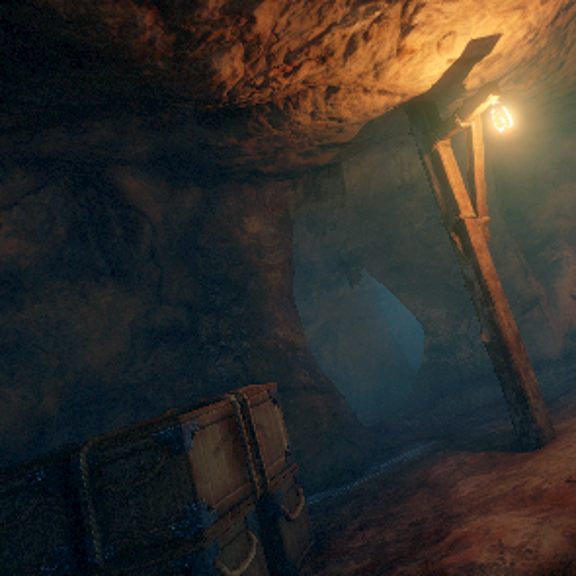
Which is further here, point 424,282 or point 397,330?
point 397,330

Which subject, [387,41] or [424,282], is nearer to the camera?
[387,41]

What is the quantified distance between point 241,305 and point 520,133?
752 cm

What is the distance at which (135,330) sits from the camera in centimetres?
1055

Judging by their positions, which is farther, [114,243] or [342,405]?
[342,405]

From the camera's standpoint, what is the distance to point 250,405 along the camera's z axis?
6.63 metres

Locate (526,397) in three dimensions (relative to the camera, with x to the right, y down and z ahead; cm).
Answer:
(291, 130, 759)

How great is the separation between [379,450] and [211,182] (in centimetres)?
532

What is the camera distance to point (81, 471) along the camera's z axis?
5.69 meters

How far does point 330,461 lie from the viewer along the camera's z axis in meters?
10.6

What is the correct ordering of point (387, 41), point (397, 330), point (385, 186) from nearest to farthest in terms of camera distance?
point (387, 41) < point (385, 186) < point (397, 330)

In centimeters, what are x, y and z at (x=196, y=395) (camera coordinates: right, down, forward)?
(-135, 159, 1090)

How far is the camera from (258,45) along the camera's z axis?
551 centimetres

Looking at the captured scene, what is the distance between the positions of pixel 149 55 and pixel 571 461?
218 inches

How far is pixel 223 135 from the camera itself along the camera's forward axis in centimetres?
811

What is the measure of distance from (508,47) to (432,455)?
5.79 meters

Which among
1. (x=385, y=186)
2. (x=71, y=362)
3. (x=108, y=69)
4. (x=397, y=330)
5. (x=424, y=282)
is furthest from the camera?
(x=397, y=330)

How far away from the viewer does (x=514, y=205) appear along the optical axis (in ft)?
50.1

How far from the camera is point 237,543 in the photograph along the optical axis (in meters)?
5.78

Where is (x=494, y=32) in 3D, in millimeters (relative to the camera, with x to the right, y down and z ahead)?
(2451, -3039, 6773)

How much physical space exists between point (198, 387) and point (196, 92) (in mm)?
6032

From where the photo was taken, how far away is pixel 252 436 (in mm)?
6421

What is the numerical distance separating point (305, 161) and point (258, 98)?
369cm
